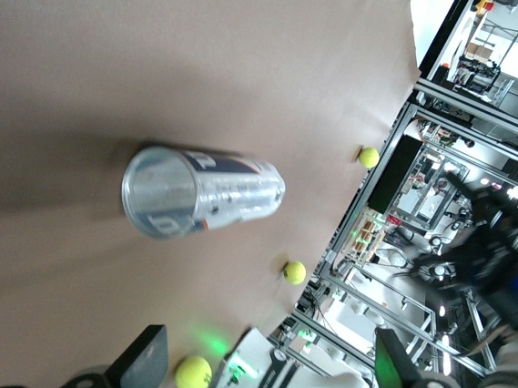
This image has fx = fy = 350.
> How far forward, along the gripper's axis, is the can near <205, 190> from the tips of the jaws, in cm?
14 cm.
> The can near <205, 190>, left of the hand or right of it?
Left.
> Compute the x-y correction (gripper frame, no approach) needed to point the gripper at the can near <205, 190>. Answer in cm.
6 cm to the left, 7 cm up.
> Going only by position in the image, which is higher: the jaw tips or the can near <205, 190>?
The can near <205, 190>.
